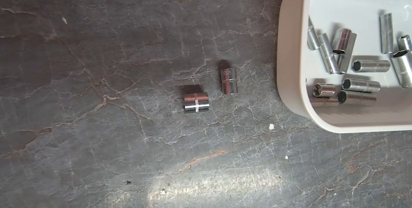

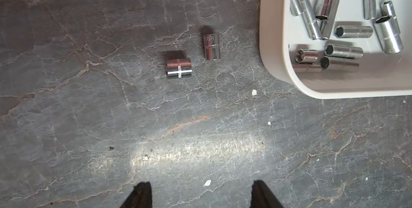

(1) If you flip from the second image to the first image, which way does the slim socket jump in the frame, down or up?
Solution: down
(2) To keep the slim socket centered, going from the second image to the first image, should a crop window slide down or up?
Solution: down
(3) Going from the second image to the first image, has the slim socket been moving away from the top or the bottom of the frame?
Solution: the top
